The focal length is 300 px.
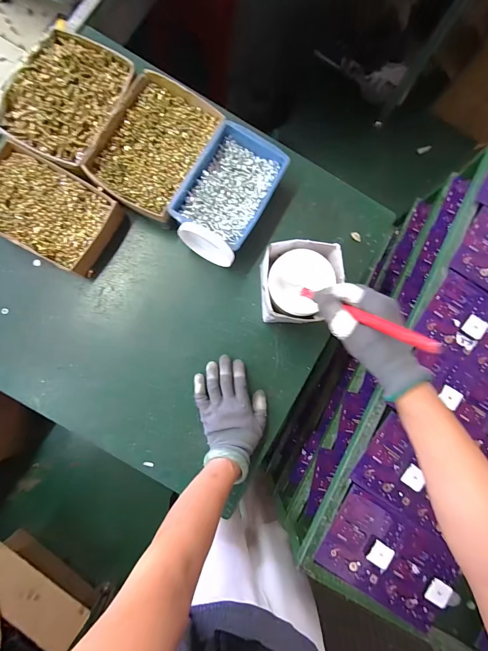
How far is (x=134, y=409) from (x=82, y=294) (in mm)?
221

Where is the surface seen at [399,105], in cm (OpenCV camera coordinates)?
(68.9, -97.1, 134.2)

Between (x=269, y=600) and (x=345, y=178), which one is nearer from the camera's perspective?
(x=269, y=600)

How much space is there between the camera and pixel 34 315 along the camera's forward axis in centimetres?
53.1

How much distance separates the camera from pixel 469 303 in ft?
1.673

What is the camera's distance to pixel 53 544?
1346mm

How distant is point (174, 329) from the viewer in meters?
0.541

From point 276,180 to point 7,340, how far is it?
54.1 centimetres

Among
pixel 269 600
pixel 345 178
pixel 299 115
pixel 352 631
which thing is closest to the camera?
pixel 269 600

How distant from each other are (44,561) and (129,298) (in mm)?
1195

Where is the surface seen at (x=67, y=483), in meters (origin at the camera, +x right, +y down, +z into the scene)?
(-0.780, 0.699, 1.343)

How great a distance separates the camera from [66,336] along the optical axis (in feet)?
1.750

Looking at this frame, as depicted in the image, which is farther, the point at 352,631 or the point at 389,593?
the point at 352,631

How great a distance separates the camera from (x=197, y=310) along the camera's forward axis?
0.549m

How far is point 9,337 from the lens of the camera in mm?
522

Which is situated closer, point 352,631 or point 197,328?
point 197,328

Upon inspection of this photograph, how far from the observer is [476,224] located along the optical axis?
0.535 meters

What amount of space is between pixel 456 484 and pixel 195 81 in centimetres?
141.8

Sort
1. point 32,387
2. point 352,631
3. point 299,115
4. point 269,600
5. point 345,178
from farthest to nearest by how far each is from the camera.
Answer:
point 345,178
point 299,115
point 352,631
point 32,387
point 269,600

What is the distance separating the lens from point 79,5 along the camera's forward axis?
572mm

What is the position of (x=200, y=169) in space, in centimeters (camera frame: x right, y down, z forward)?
(-7.4, -27.1, 52.6)

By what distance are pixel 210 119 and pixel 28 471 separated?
1430mm

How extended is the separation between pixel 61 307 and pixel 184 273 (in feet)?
0.733
